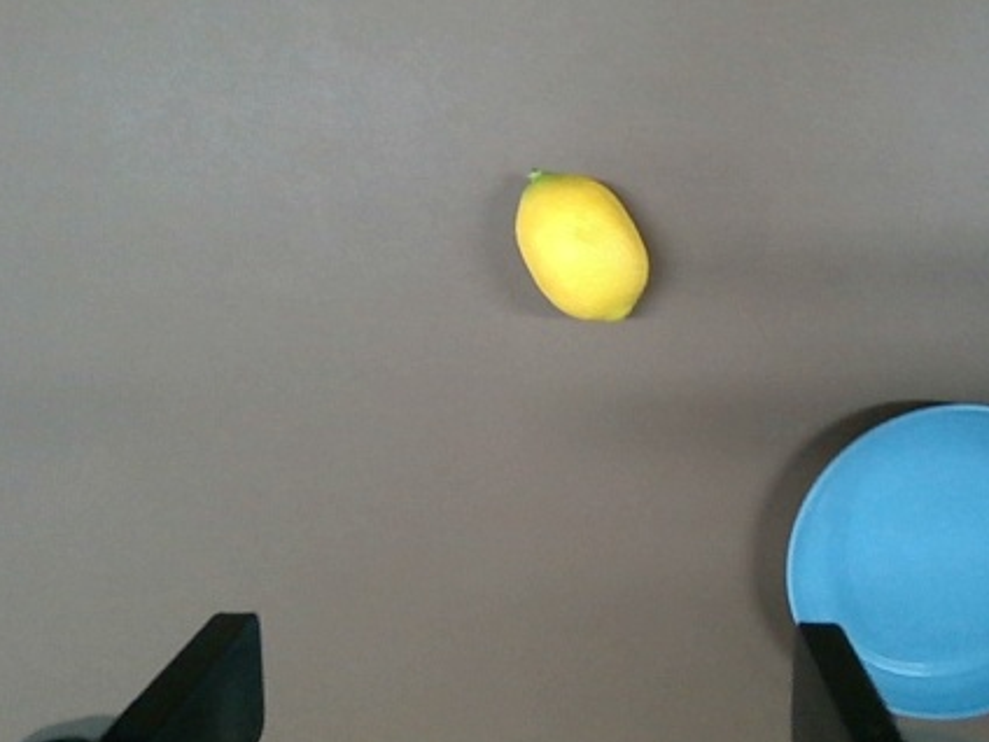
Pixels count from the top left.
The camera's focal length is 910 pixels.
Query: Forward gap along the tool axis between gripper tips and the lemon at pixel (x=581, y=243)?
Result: approx. 0.317 meters
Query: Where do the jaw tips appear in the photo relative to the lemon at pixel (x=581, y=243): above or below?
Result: below
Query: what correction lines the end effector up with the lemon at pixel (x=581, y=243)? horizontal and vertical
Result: 0.008 meters right and 0.077 meters up
